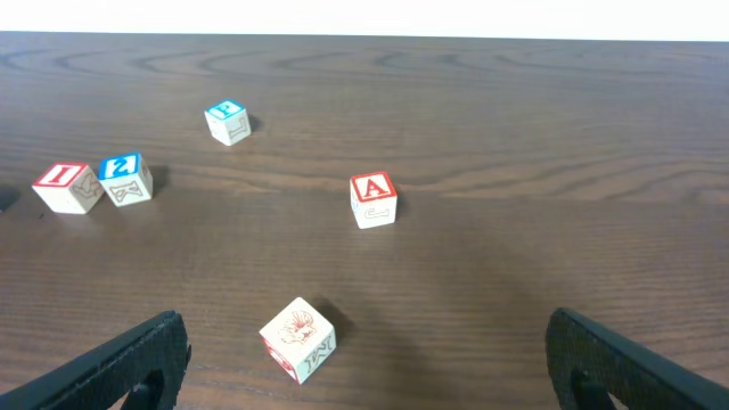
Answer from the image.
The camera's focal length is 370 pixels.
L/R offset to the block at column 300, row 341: left by 3 cm
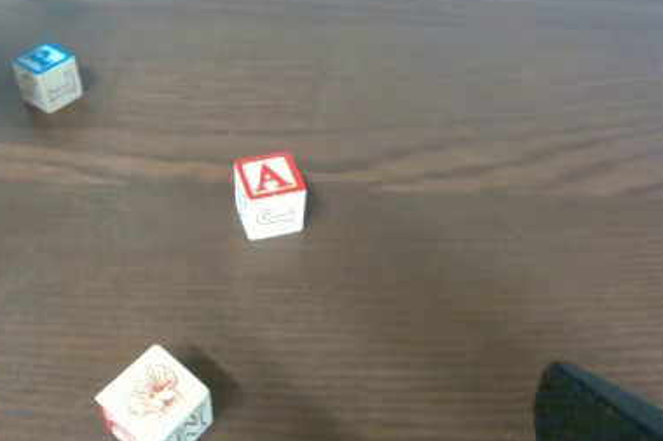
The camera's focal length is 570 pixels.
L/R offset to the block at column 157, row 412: left by 3 cm
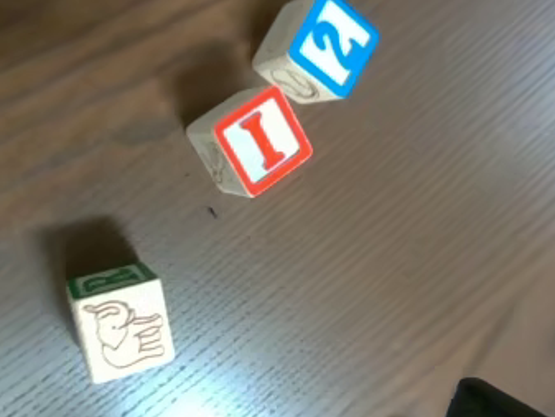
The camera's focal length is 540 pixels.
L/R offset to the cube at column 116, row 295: left by 3 cm
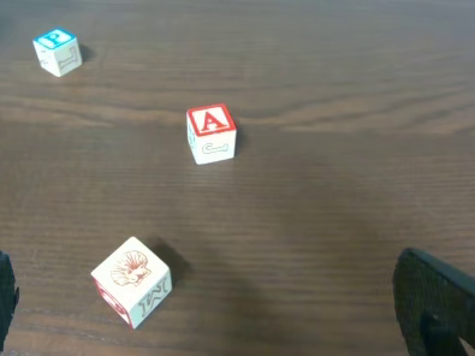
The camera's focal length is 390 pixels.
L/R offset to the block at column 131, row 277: left by 4 cm
